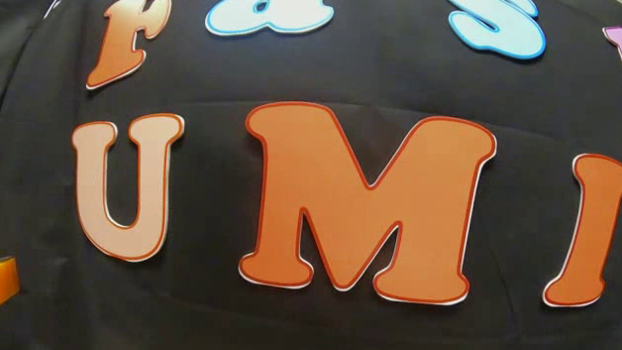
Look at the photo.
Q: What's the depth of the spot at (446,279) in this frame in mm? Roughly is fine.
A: 403
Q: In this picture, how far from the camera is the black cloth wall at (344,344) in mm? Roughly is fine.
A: 427
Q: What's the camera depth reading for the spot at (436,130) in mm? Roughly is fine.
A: 410
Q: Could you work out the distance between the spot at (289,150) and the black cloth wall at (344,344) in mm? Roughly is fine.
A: 346
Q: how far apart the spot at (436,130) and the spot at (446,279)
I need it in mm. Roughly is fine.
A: 236
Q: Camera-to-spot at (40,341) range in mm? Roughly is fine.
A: 430
